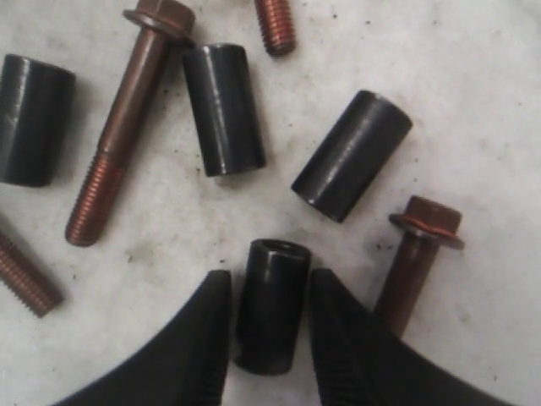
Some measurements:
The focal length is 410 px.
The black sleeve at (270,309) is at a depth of 110 mm.
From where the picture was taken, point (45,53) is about 122 mm away.
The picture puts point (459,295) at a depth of 125 mm.
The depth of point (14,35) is 122 mm.
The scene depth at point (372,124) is 107 mm.
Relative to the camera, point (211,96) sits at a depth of 107 mm.
